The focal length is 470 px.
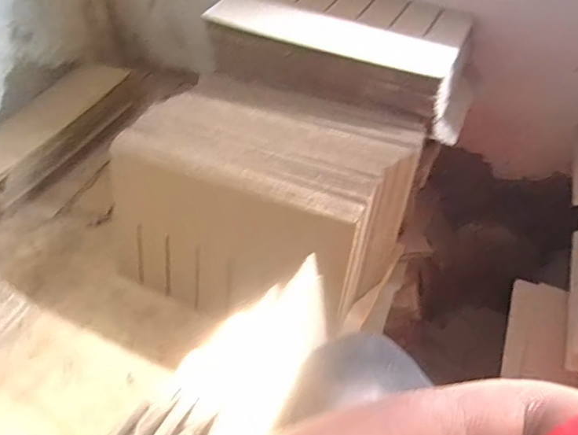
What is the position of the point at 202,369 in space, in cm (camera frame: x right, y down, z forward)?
(-7.3, 12.8, 38.8)

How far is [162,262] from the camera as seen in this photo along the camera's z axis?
650 millimetres

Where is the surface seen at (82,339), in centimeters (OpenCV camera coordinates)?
(-28.3, 16.7, 62.5)

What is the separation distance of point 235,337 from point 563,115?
0.627 metres

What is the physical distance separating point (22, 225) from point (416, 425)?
0.745 meters

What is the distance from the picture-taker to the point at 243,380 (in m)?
0.375

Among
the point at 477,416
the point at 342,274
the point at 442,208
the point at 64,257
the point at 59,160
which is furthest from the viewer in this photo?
the point at 442,208

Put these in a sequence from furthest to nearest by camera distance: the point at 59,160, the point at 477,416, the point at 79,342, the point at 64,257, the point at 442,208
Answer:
the point at 442,208
the point at 59,160
the point at 64,257
the point at 79,342
the point at 477,416

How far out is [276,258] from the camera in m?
0.574

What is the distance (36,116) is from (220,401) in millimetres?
761

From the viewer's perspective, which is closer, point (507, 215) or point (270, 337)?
point (270, 337)

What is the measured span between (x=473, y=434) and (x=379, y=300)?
437 mm

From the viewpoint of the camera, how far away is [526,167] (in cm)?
84.2

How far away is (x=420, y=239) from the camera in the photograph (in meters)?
0.779

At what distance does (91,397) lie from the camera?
0.566m

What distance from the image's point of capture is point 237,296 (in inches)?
24.64

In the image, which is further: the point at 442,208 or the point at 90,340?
the point at 442,208

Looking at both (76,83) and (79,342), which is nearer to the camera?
(79,342)

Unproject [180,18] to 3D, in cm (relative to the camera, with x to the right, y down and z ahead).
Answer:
(-22.5, -41.0, 96.3)

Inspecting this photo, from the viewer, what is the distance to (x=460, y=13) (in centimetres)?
72.1

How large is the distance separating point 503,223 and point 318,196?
0.588m

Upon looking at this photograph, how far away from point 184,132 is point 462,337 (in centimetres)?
81.2

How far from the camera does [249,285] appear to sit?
61.1 centimetres
